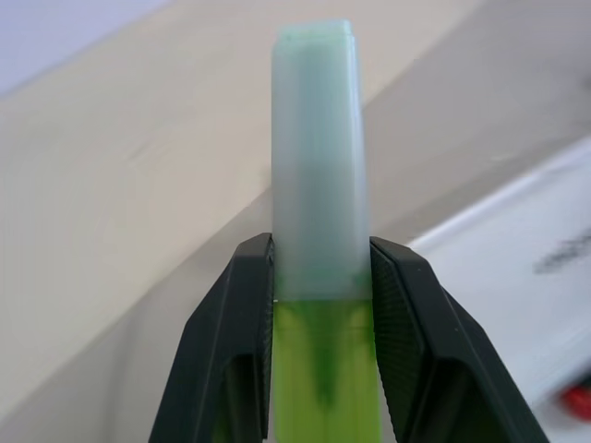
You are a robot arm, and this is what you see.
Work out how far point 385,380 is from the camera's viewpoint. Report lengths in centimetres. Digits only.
7.8
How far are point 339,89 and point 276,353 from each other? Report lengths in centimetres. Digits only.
7.1
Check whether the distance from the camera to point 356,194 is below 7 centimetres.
no
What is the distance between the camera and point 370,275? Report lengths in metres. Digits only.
0.088
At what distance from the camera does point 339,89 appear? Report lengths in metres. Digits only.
0.097
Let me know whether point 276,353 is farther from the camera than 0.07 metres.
yes
